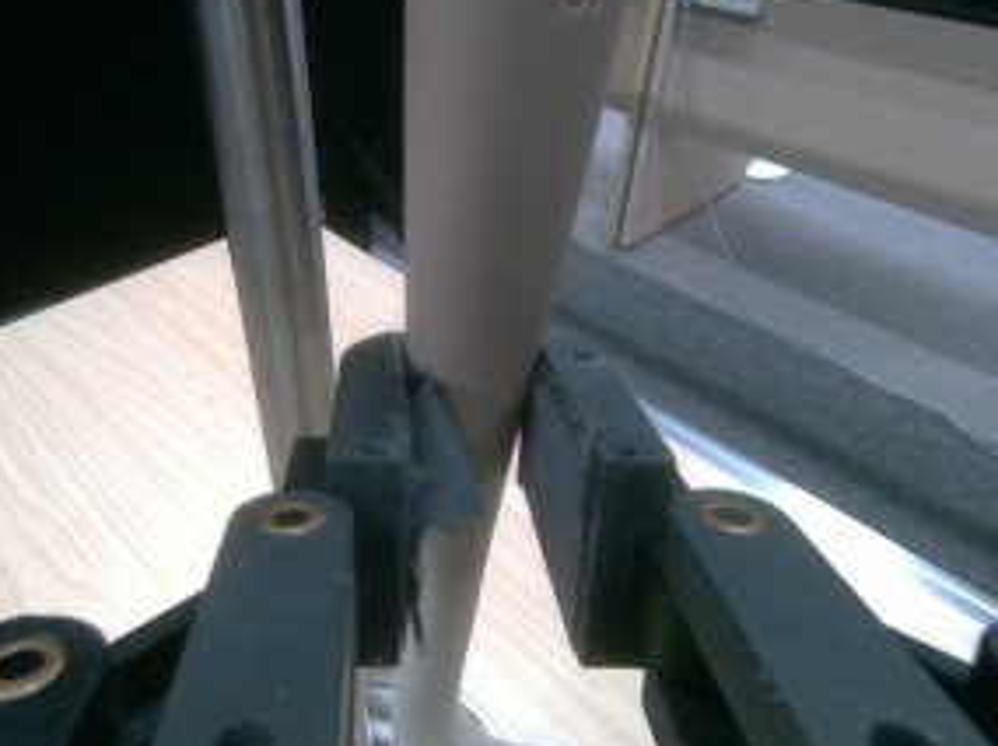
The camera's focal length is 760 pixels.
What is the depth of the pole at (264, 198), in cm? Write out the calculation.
Physical size ≈ 1.6 cm
Edge pixels: (226, 204), (316, 192)
Size in pixels = sqrt((316 - 226)^2 + (204 - 192)^2) = 91 px
Distance = focal length * physical size / size in pixels = 760 * 1.6 / 91 = 13.4 cm
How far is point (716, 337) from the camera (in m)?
1.679
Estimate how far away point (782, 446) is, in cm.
143.1
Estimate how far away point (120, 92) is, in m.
0.753
